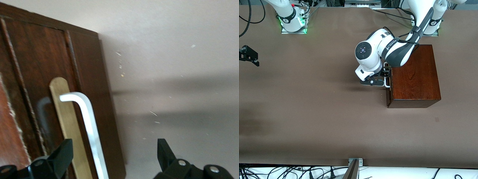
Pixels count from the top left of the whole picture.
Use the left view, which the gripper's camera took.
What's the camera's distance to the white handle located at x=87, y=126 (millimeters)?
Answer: 168 millimeters
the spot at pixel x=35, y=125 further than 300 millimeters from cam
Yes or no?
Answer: no
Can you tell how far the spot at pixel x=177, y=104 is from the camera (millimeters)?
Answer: 288 millimeters
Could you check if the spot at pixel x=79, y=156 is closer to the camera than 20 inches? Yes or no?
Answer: yes
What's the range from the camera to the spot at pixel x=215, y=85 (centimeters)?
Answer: 26.1 centimeters
